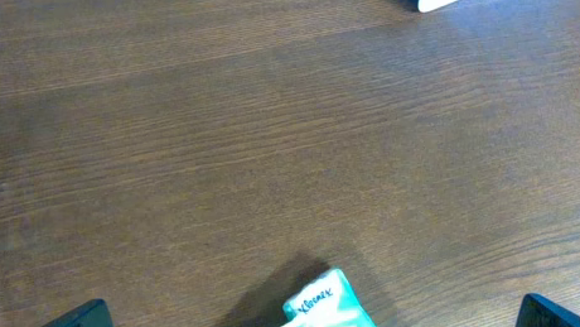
Is the point at <48, 268> nearer the camera than the point at <240, 42>, or is it the reverse?
a: the point at <240, 42> b: the point at <48, 268>
=> b
Compare the point at <71, 121> with the point at <542, 308>: which one is closer to the camera?
a: the point at <71, 121> b: the point at <542, 308>
=> b
i need the depth for the point at <313, 269>
a: 9.4 inches b: 6.7 inches c: 4.7 inches d: 13.3 inches
=> d
